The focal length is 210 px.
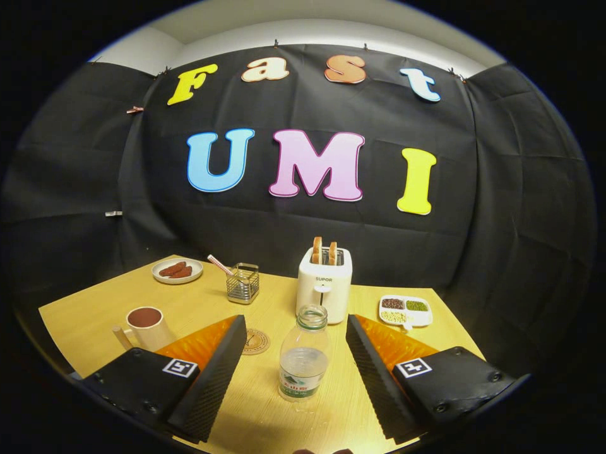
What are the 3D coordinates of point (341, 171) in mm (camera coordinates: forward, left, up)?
(740, -145, 237)

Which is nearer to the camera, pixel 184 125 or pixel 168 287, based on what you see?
pixel 168 287

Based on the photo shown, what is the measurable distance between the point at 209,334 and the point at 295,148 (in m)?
0.77

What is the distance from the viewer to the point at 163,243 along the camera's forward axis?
3.065ft

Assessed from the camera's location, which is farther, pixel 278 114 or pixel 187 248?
pixel 187 248

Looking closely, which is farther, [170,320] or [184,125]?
[184,125]

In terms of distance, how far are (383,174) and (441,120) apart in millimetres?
466

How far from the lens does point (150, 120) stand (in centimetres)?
81.6

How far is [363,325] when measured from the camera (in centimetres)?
11.8

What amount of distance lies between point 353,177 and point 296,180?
0.22 metres

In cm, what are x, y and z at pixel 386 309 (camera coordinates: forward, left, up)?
(49.3, -22.9, -25.6)

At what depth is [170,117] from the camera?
2.621 feet

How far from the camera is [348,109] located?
704 mm

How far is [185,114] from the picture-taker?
78.8cm

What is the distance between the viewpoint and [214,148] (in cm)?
79.0

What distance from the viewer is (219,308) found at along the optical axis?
49.3cm

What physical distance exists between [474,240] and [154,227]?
1583mm

